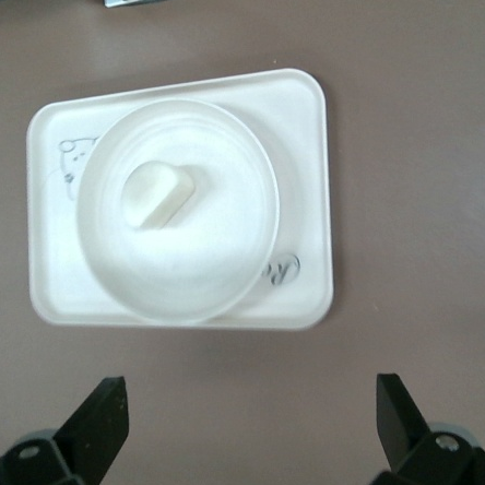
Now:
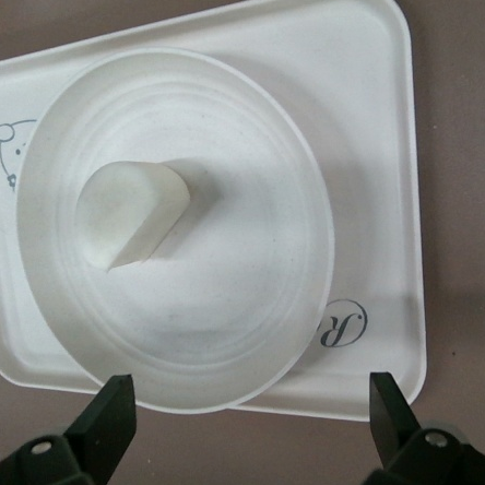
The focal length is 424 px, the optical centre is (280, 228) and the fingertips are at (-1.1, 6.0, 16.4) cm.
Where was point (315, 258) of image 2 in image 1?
[269, 224]
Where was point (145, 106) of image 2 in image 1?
[169, 132]
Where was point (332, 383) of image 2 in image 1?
[277, 309]
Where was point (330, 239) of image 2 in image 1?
[277, 211]
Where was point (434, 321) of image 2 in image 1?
[339, 269]
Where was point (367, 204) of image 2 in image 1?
[301, 195]
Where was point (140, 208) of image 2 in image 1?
[165, 187]
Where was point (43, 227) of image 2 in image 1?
[92, 205]
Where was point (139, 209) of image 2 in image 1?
[164, 188]
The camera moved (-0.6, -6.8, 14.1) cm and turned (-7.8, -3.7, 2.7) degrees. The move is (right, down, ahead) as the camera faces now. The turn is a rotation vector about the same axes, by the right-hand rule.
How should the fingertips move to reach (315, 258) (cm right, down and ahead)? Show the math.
In image 1: (269, 224)
Lens distortion: small
Without the rotation = (269, 224) rotated by (7.8, 3.7, -2.7) degrees = (295, 166)
Shift in y = 166 - 258 = -92 px
Pixels from centre = 166 - 228 = -62 px
Depth = (focal length * move down - pixels from centre * move ahead) / shift = (424 * (-6.8) - (-62) * 14.1) / (-92) = (-2883.2 - (-874.2)) / (-92) = -2009 / (-92) = 21.8 cm
Right of the camera = (x - centre x) * depth / focal length = (315 - 280) * 21.8 / 424 = 1.8 cm
Down from the camera = (y - centre y) * depth / focal length = (258 - 228) * 21.8 / 424 = 1.5 cm
From the fingertips = (right, down, depth) - fingertips = (1.8, 1.5, 21.8) - (-1.1, 6.0, 16.4) = (2.9, -4.5, 5.4) cm
If I closed now, would that point be between the fingertips? no
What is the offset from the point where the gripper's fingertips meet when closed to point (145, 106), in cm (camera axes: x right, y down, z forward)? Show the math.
In image 1: (169, 132)
Lens distortion: small
Without the rotation = (169, 132) rotated by (7.8, 3.7, -2.7) degrees = (188, 76)
Shift in x = 188 - 145 = 43 px
Pixels from centre = 188 - 280 = -92 px
Depth = (focal length * move right - pixels from centre * move ahead) / shift = (424 * (-0.6) - (-92) * 14.1) / 43 = (-254.4 - (-1297.2)) / 43 = 1042.8 / 43 = 24.3 cm
Right of the camera = (x - centre x) * depth / focal length = (145 - 280) * 24.3 / 424 = -7.7 cm
Down from the camera = (y - centre y) * depth / focal length = (106 - 228) * 24.3 / 424 = -7.0 cm
From the fingertips = (right, down, depth) - fingertips = (-7.7, -7.0, 24.3) - (-1.1, 6.0, 16.4) = (-6.6, -13.0, 7.9) cm
If I closed now, would that point be between the fingertips? no
